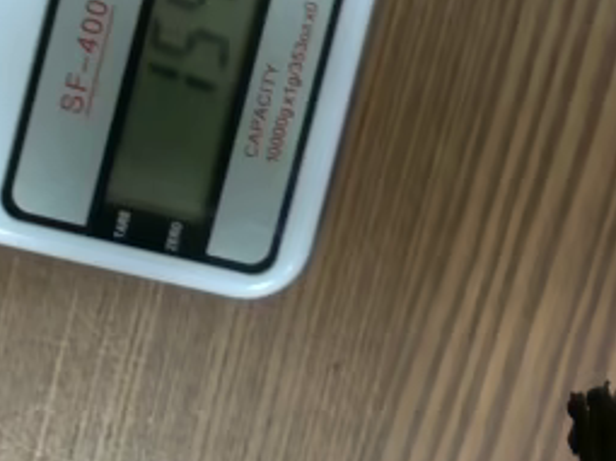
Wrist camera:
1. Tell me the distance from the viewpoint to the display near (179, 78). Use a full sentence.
The distance from the camera to the display near (179, 78) comes out to 15.0 centimetres.
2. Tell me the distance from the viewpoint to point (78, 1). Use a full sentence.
The distance from the camera to point (78, 1) comes out to 14.3 centimetres.
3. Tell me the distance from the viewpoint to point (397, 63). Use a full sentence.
The distance from the camera to point (397, 63) comes out to 17.2 centimetres.
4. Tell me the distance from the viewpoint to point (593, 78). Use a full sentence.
The distance from the camera to point (593, 78) comes out to 17.7 centimetres.
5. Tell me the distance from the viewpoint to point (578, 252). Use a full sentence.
The distance from the camera to point (578, 252) comes out to 18.2 centimetres.
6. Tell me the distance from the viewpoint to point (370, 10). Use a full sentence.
The distance from the camera to point (370, 10) comes out to 15.6 centimetres.
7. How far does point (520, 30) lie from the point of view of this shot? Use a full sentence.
Judging by eye, point (520, 30) is 17.4 centimetres from the camera.
